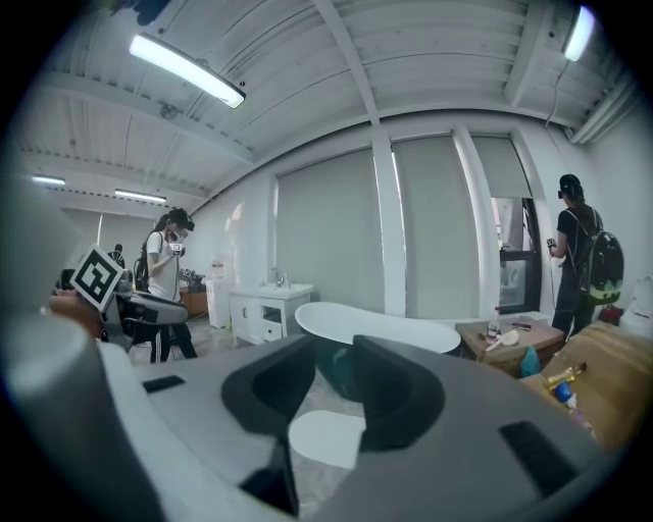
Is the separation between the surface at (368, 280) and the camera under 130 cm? Nope
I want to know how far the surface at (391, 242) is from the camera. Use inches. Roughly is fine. 58 in
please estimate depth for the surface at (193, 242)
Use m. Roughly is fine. 3.56 m
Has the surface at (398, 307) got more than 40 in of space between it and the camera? Yep
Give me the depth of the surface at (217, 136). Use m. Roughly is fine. 1.50 m
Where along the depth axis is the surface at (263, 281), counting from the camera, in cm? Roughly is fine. 205 cm
